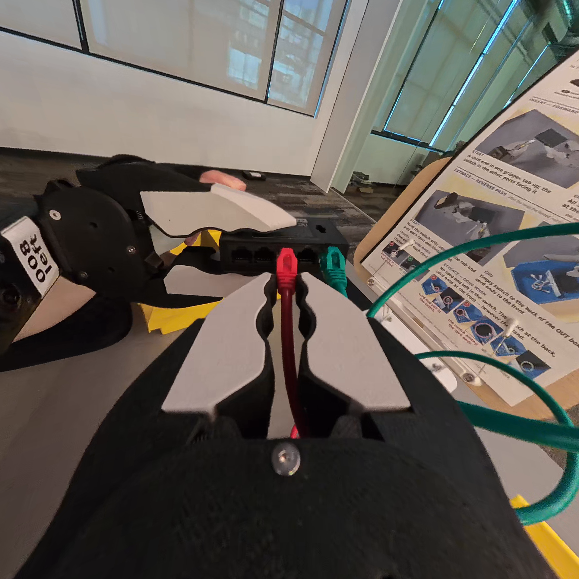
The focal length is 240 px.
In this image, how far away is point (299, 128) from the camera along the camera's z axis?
301.5 centimetres

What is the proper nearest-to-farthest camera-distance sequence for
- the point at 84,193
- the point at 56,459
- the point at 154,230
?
the point at 84,193 → the point at 154,230 → the point at 56,459

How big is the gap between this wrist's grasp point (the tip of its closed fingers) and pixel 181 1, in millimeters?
2945

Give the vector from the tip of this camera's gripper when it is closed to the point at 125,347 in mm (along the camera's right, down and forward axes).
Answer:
(-245, 94, 219)

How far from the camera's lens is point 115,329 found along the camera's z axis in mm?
366

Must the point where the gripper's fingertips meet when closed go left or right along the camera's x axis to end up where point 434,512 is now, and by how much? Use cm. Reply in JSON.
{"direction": "right", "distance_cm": 2.7}

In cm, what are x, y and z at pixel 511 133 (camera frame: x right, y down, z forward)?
(30.8, -21.6, 33.7)

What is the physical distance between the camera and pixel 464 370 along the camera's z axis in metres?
0.324

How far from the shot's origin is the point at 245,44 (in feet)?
7.391

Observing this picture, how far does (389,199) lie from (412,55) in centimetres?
181.4

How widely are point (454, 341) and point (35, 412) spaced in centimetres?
53.8

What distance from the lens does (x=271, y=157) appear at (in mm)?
3066

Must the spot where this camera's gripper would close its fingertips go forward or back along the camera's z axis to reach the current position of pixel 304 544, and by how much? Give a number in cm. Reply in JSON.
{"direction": "back", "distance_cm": 10.5}

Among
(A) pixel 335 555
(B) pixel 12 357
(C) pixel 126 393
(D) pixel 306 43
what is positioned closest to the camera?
(A) pixel 335 555

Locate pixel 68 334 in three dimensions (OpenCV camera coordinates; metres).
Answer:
(-0.309, 0.062, 0.339)

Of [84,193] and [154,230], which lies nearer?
[84,193]

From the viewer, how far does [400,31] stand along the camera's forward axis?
257.3 cm

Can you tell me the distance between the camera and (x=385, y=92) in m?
2.856

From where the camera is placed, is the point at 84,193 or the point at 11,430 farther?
the point at 11,430

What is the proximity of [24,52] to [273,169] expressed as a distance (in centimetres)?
221.0

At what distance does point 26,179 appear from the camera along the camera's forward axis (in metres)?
1.724

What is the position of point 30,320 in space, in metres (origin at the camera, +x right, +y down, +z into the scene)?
(-0.320, 0.039, 0.300)

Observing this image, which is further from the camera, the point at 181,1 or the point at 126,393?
the point at 181,1

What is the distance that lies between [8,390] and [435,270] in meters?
0.584

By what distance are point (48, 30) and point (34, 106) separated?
50.4 cm

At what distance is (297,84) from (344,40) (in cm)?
63.1

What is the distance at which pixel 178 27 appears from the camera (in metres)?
1.961
